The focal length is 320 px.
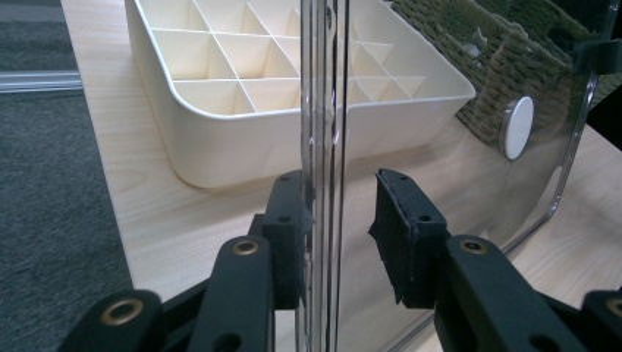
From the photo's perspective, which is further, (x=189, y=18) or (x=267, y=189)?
(x=189, y=18)

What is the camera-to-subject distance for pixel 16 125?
2.924ft

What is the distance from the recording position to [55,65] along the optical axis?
107.0 centimetres

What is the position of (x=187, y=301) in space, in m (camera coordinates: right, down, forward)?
(-0.025, 0.025, 0.064)

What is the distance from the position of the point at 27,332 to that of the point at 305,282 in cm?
84.5

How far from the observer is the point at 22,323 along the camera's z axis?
2.111ft

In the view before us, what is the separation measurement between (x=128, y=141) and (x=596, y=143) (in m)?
0.74

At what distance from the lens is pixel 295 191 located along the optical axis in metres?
0.09

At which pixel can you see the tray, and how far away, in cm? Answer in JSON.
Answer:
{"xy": [220, 147], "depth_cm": 19.1}

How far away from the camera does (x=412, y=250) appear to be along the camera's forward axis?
0.07 meters

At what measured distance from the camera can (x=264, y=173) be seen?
24.3 cm

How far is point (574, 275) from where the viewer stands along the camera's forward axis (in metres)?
0.32

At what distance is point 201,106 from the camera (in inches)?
9.38

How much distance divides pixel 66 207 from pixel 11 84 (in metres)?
0.47

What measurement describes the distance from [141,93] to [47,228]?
2.392 ft

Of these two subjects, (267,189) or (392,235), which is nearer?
(392,235)

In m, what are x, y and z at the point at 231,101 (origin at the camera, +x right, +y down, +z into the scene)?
(-0.063, -0.058, 0.247)

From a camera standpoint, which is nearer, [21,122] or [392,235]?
[392,235]
